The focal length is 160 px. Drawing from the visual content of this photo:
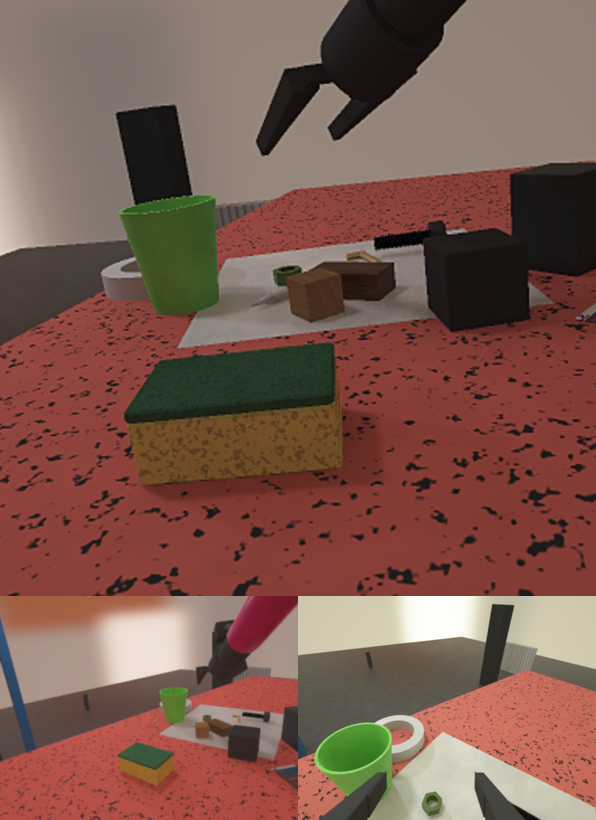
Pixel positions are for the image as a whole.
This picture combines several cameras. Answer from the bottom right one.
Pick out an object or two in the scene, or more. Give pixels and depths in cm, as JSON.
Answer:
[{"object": "cup", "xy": [355, 755], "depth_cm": 25.4}, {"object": "nut", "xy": [429, 798], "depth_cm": 24.2}]

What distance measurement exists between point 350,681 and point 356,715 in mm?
953

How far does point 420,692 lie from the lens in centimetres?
224.2

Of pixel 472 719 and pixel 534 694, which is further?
pixel 534 694

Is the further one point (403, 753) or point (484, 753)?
point (484, 753)

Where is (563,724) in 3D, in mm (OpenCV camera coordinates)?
(300, 44, 419)

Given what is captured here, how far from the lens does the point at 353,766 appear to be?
255 millimetres

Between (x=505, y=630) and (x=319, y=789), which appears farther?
(x=505, y=630)

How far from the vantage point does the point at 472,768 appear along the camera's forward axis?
0.976 ft

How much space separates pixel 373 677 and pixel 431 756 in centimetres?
257.4

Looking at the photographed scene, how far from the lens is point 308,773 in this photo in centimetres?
27.6

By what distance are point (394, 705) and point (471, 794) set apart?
1808 millimetres

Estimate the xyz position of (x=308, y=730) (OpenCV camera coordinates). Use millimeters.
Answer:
(-1285, 209, 1516)

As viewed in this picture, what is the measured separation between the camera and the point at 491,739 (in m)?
0.363

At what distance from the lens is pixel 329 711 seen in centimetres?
178.5

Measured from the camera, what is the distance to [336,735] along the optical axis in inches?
8.81

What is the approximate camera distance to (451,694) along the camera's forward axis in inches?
87.54

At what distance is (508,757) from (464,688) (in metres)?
2.101
